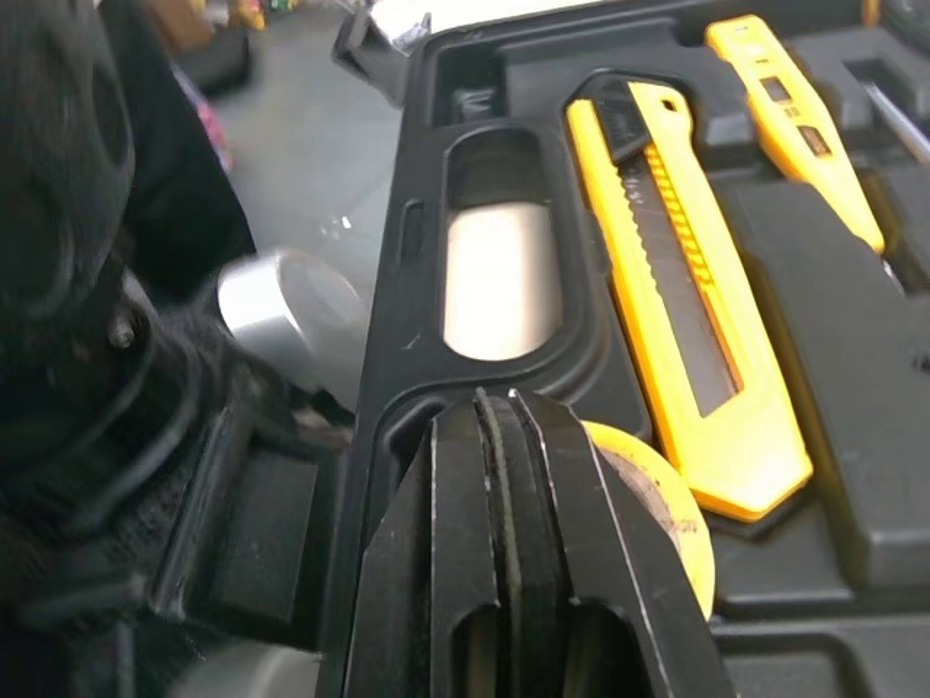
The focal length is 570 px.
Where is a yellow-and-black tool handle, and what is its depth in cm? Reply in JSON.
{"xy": [799, 137], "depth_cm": 14.5}
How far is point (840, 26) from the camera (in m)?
0.190
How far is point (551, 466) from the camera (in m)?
0.071
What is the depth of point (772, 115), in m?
0.152
